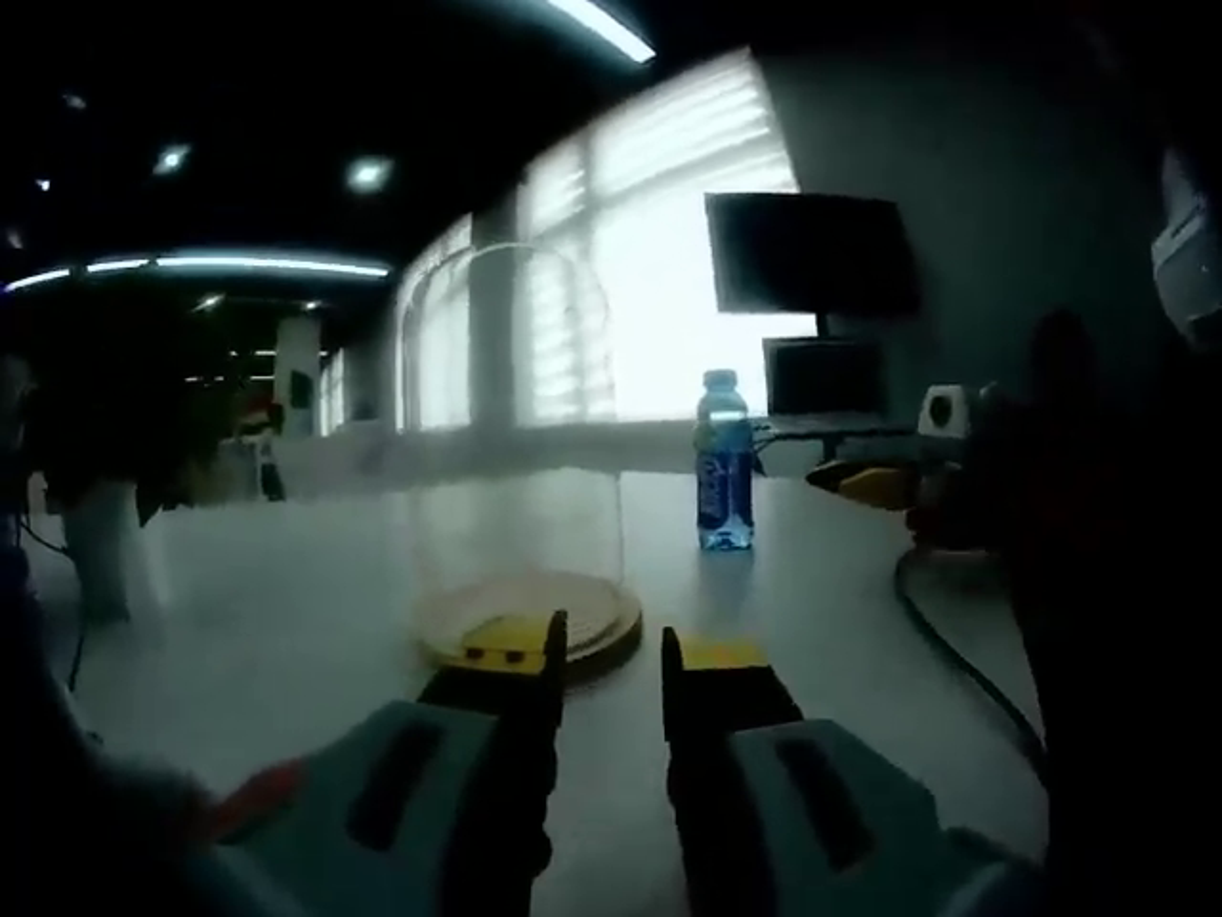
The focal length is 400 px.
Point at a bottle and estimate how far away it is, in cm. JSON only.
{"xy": [724, 463], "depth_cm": 45.2}
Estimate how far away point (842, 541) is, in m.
0.436
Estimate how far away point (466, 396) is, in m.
0.235
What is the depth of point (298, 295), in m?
3.254
